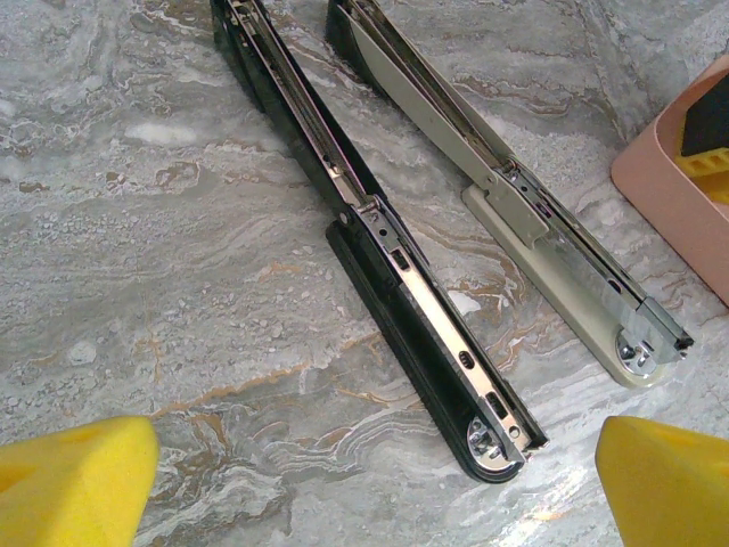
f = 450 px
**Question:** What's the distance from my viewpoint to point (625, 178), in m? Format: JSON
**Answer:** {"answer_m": 0.288}

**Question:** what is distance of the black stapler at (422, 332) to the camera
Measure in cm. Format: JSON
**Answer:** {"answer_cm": 21.2}

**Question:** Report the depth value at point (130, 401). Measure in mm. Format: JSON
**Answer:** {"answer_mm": 189}

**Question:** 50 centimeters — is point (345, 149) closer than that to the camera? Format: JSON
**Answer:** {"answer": true}

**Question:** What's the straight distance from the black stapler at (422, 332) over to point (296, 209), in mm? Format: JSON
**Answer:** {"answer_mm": 91}

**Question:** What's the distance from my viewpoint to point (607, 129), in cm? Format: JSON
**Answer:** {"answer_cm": 31.5}

